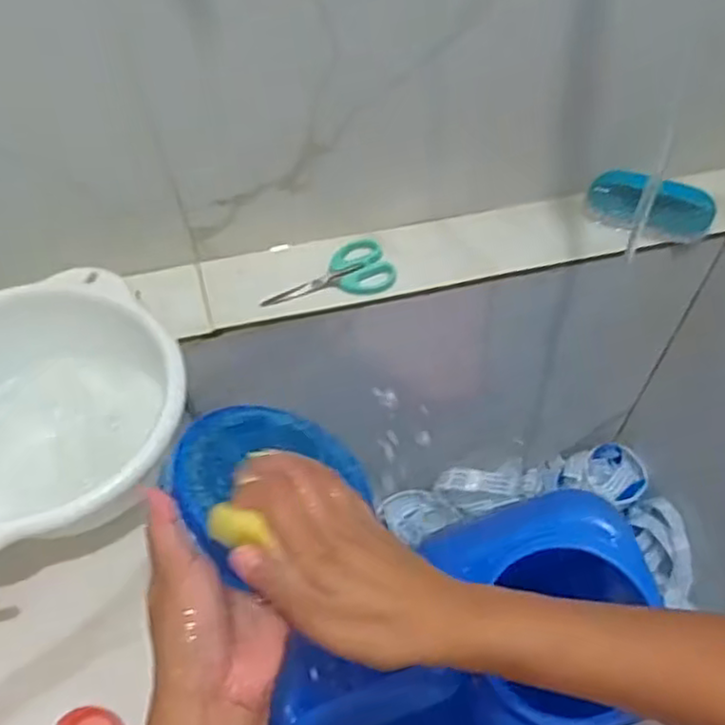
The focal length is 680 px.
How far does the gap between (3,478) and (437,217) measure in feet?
1.416

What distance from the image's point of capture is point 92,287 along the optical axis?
0.557m

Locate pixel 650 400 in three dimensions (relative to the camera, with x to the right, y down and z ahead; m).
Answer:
(0.383, 0.051, 0.870)

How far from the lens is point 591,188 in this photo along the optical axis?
690 mm

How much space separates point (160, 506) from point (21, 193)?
0.375 m

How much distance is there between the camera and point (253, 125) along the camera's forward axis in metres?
0.591

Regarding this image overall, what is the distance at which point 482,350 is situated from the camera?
2.472ft

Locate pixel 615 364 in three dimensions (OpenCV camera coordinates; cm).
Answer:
(31.5, 0.4, 82.5)

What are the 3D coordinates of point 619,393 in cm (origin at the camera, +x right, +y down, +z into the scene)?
(34.6, 4.4, 88.6)

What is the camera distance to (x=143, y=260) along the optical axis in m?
0.669

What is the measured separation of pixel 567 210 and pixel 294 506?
0.478 meters

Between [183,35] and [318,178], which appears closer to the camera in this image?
[183,35]

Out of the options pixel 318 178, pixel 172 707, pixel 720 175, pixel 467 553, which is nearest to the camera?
pixel 172 707

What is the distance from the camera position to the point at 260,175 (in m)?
0.625

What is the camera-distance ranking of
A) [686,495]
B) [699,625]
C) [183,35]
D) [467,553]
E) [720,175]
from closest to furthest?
[699,625]
[467,553]
[183,35]
[720,175]
[686,495]

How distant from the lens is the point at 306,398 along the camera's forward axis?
0.703 m

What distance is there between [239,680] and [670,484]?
706mm

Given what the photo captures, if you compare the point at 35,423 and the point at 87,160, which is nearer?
the point at 35,423

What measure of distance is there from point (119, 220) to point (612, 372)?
0.573 metres

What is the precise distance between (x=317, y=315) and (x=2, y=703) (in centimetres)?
38.4

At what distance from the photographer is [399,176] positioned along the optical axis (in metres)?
0.641

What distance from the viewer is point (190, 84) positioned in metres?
0.555

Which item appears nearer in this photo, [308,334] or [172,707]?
[172,707]
